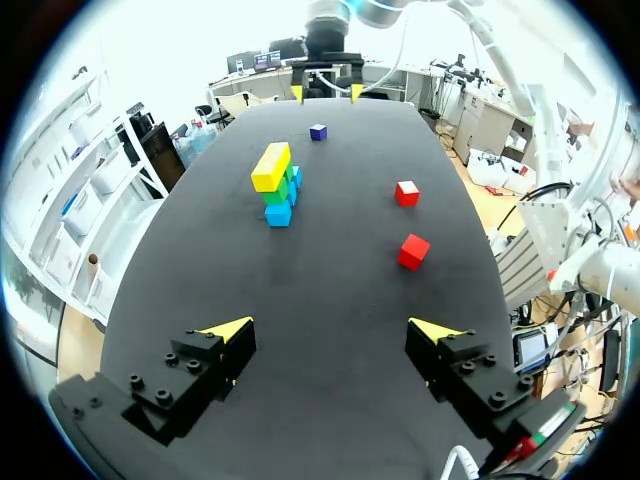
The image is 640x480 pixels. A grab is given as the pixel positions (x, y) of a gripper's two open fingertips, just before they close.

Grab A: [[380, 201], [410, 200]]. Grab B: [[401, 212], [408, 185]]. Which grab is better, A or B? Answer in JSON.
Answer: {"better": "B", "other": "finger_hits_object"}

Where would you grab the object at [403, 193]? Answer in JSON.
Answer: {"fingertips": [[383, 197], [426, 197]]}

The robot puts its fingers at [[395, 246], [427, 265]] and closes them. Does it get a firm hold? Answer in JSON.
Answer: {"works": true}

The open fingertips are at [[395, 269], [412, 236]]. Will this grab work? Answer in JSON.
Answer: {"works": true}

